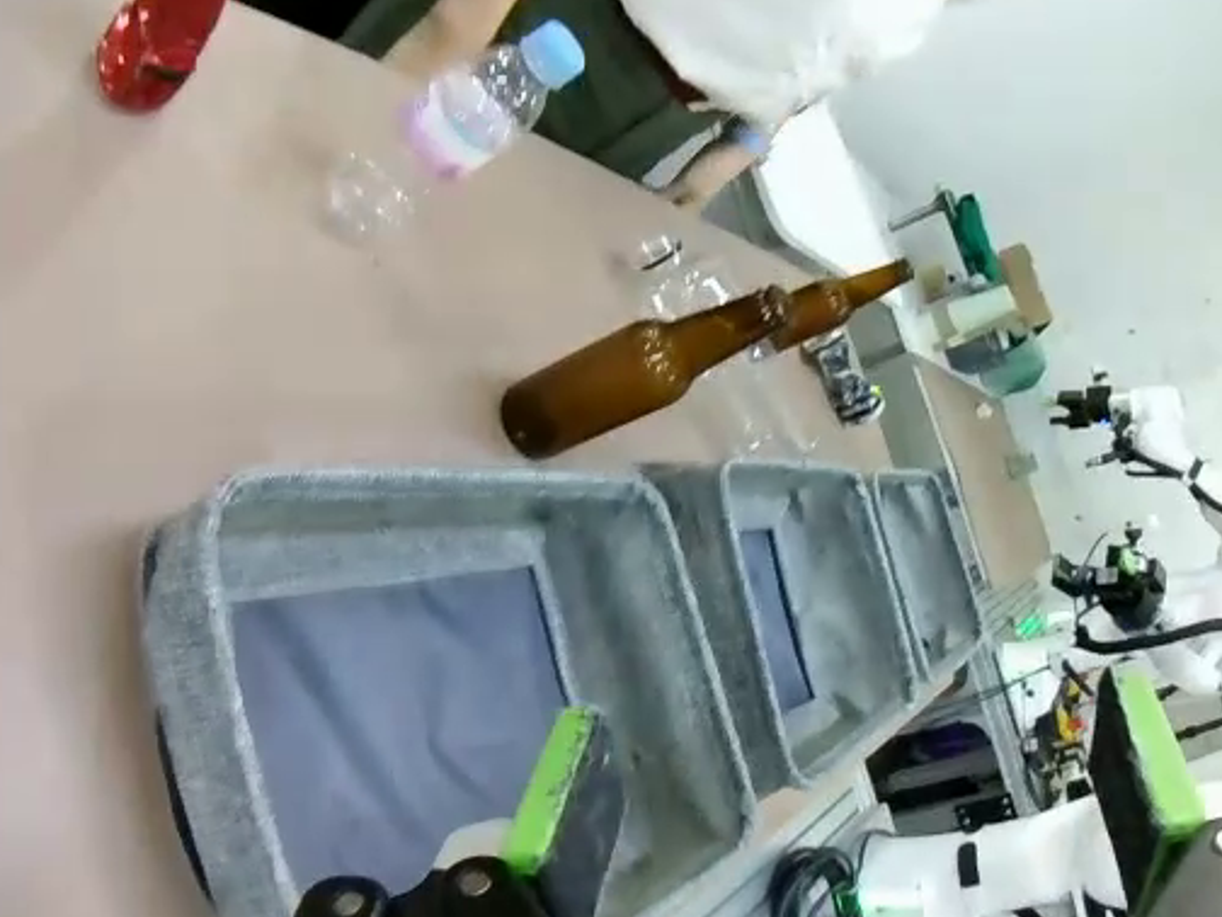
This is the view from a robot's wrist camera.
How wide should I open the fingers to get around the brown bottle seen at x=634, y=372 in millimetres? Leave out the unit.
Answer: 50
